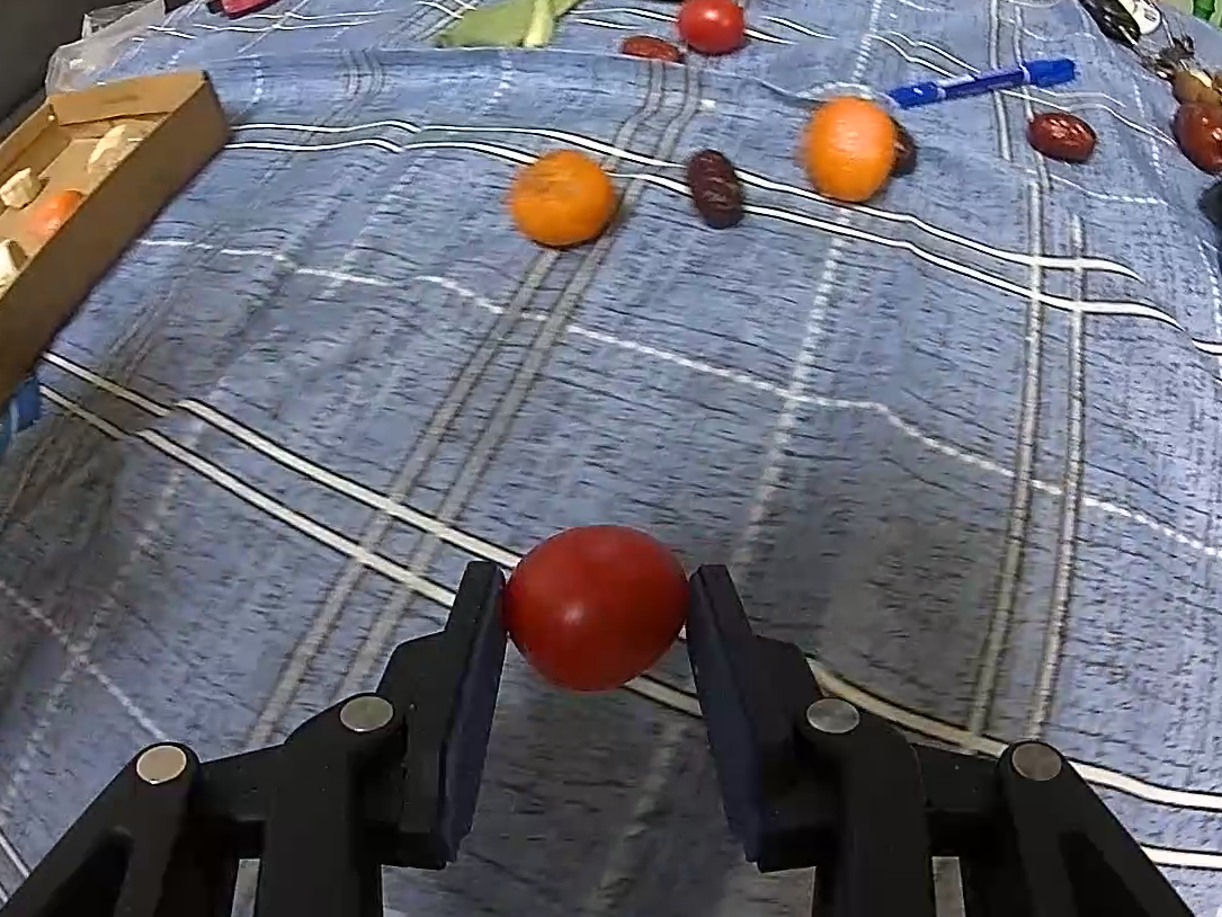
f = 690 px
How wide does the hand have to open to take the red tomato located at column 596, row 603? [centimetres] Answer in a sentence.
Measured across, the red tomato located at column 596, row 603 comes to 2.9 centimetres.
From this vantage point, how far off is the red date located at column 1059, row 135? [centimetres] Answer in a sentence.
In this image, the depth of the red date located at column 1059, row 135 is roughly 22.1 centimetres.
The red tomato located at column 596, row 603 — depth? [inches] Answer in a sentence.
The range from the camera to the red tomato located at column 596, row 603 is 4.2 inches.
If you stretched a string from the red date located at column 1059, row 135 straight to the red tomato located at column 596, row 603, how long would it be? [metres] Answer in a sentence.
Measured in 3D, the distance from the red date located at column 1059, row 135 to the red tomato located at column 596, row 603 is 0.265 metres.
